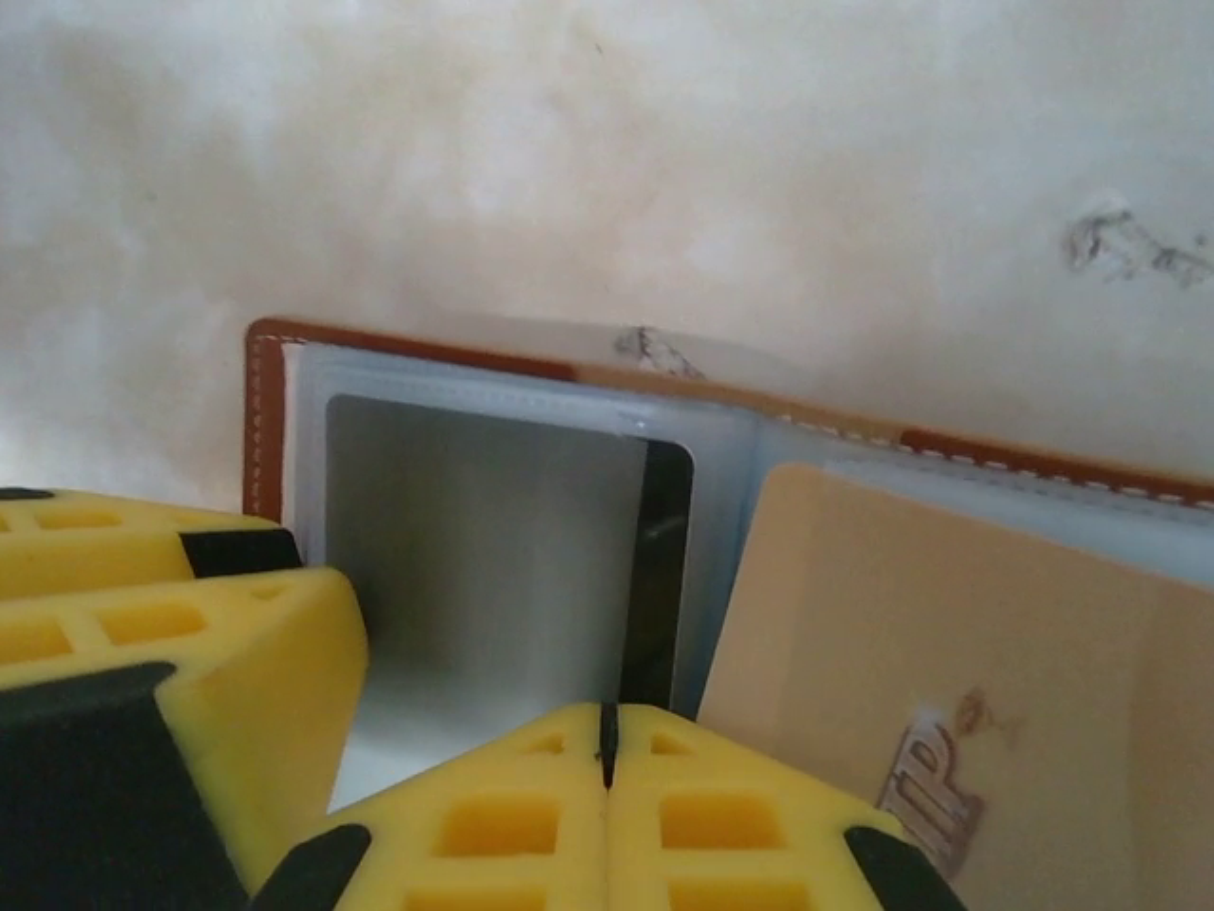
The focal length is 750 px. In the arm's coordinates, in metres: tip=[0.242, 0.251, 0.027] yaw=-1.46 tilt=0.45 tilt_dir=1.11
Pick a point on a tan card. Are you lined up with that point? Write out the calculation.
Tan card: at (949, 665)
Going straight down, the gripper lands at: (633, 715)
Error right in the picture ≈ 0.036 m
Error up in the picture ≈ 0.019 m
Picture right, in the arm's axes = (cos(yaw), sin(yaw)) = (cos(-1.46), sin(-1.46)) = (0.111, -0.994)
Picture up, in the arm's axes = (-sin(yaw), cos(yaw)) = (0.994, 0.111)
Move = error right × picture right + error up × picture up = 0.036 × (0.111, -0.994) + 0.019 × (0.994, 0.111) = (0.023, -0.034) m
Goal = tip + move = (0.242, 0.251) + (0.023, -0.034) = (0.265, 0.217) m
Length of the move = √(0.023² + (-0.034)²) = 0.041 m
Lined up (within 0.02 m)? 0.041 ≥ 0.02, so no
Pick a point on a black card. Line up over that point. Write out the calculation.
Black card: at (662, 570)
Going straight down, the gripper lands at: (633, 715)
Error right in the picture ≈ 0.003 m
Error up in the picture ≈ 0.021 m
Picture right, in the arm's axes = (cos(yaw), sin(yaw)) = (cos(-1.46), sin(-1.46)) = (0.111, -0.994)
Picture up, in the arm's axes = (-sin(yaw), cos(yaw)) = (0.994, 0.111)
Move = error right × picture right + error up × picture up = 0.003 × (0.111, -0.994) + 0.021 × (0.994, 0.111) = (0.021, -0.001) m
Goal = tip + move = (0.242, 0.251) + (0.021, -0.001) = (0.263, 0.250) m
Length of the move = √(0.021² + (-0.001)²) = 0.021 m
Lined up before the move (within 0.02 m)? 0.021 ≥ 0.02, so no
